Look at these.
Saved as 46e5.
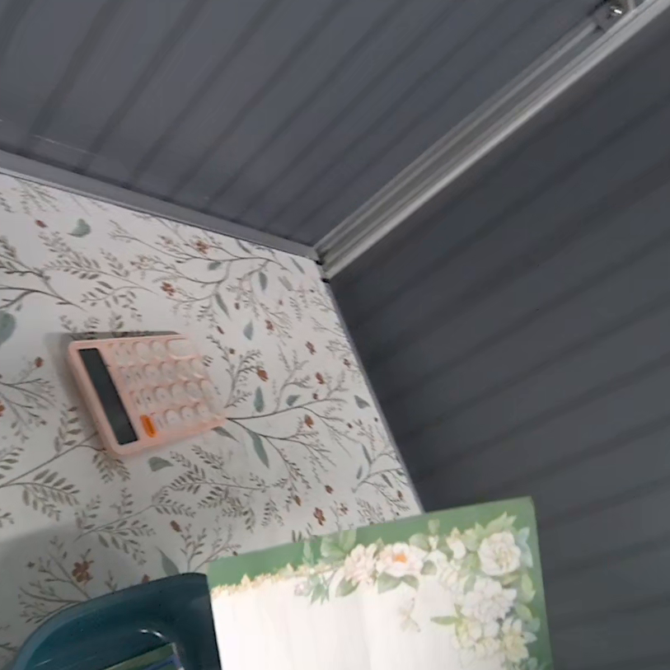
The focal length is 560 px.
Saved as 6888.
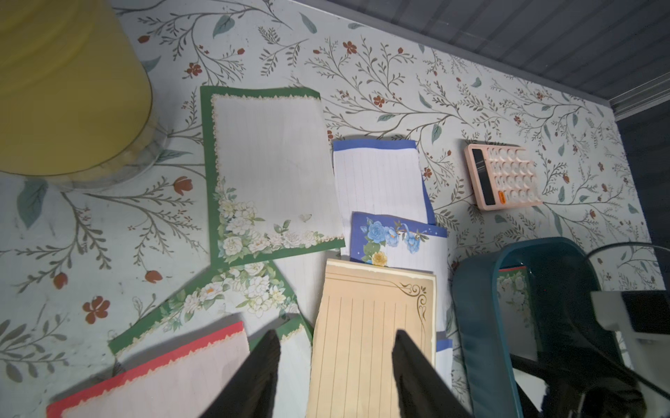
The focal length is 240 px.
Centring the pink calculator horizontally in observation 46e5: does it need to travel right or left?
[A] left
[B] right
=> B
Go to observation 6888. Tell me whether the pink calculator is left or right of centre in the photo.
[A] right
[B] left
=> A
